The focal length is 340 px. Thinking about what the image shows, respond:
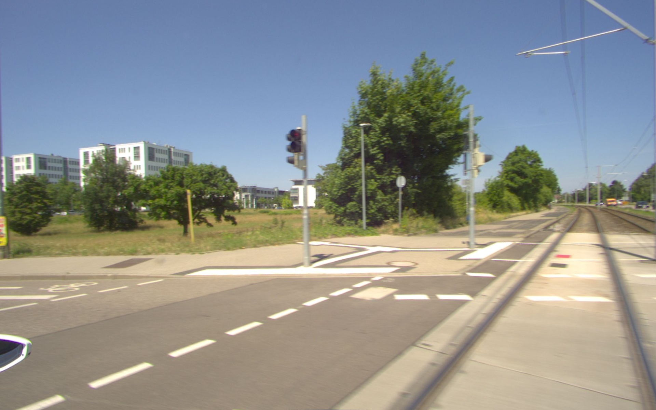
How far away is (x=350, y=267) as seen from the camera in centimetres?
814

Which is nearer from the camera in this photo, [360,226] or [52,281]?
[52,281]

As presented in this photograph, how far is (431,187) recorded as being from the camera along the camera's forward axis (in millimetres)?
24213

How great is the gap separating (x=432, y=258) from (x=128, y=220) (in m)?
61.0

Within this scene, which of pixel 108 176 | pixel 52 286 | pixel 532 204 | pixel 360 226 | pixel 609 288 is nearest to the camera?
pixel 609 288

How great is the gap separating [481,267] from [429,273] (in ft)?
5.39

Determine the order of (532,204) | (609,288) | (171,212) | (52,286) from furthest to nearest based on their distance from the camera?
1. (532,204)
2. (171,212)
3. (52,286)
4. (609,288)

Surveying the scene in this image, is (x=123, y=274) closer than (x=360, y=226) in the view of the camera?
Yes

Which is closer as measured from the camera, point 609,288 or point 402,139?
point 609,288

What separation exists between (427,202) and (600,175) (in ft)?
164

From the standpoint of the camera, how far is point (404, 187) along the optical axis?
2019cm

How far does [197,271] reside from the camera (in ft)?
26.3

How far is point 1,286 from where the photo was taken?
6.92 meters

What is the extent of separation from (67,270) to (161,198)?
69.2 feet

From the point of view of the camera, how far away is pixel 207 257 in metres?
9.55

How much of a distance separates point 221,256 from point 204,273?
1.86 meters

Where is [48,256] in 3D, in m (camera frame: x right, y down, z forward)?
(-8.62, 1.33, 10.34)

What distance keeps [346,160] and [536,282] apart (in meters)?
13.7

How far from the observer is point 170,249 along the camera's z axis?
10559 millimetres

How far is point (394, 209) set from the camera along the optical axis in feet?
62.4

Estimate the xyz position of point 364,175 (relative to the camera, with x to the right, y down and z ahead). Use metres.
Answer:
(1.85, -1.78, 17.24)

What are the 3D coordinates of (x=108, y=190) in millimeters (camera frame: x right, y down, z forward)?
(-34934, -3147, 53220)

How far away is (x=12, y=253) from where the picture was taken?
10416mm
